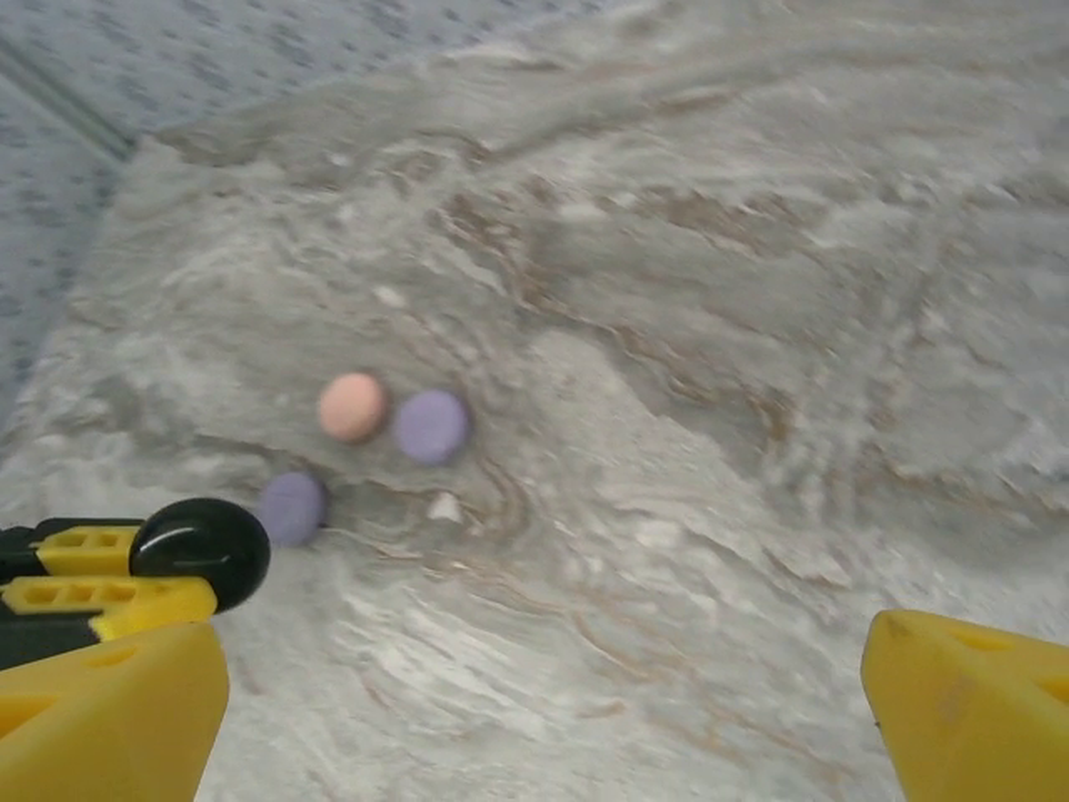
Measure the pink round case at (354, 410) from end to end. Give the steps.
Physical size ≈ 4.8 cm
Edges: (354, 373), (354, 443)
Size in the image = 443 - 373 = 70 px
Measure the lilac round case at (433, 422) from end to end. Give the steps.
Physical size ≈ 4.7 cm
Edges: (409, 455), (454, 395)
Size in the image = √((454 - 409)² + (455 - 395)²) = 75 px
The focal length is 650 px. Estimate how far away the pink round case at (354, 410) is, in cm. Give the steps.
Distance from the camera = focal length × physical size / size in the image = 650 × 4.8 / 70 = 44.6 cm
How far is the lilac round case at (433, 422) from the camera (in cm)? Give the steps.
Distance from the camera = focal length × physical size / size in the image = 650 × 4.7 / 75 = 40.7 cm
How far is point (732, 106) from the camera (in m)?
0.43
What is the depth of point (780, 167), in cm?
40.0
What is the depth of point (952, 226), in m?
0.34
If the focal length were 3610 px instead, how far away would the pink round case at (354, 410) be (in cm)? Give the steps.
Distance from the camera = focal length × physical size / size in the image = 3610 × 4.8 / 70 = 247.5 cm
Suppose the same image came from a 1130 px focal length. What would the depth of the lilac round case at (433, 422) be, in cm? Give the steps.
Distance from the camera = focal length × physical size / size in the image = 1130 × 4.7 / 75 = 70.8 cm
